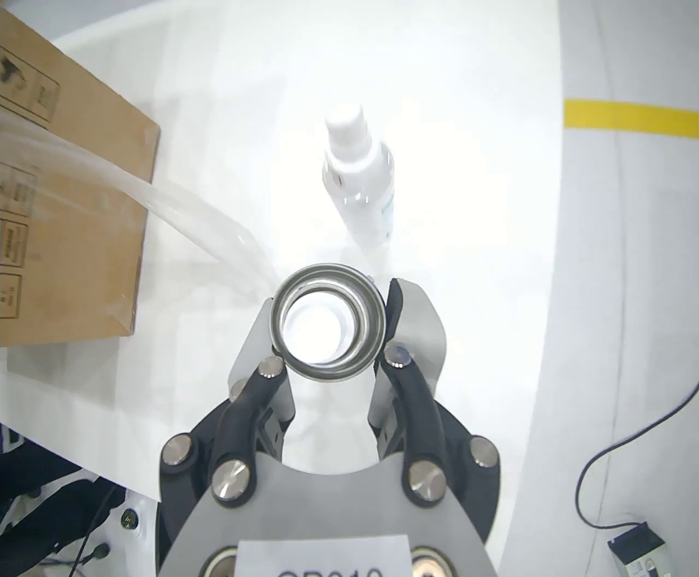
Which one is closer to the lens, point (x=297, y=358) or point (x=513, y=40), in this image?
=> Going with point (x=297, y=358).
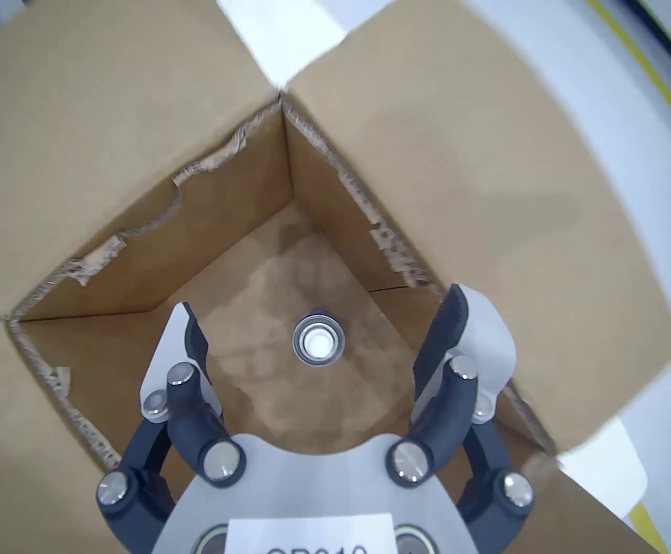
Which one is closer to the lens, point (x=577, y=476) or the open cardboard box located at (x=158, y=130), in this image?
=> Going with the open cardboard box located at (x=158, y=130).
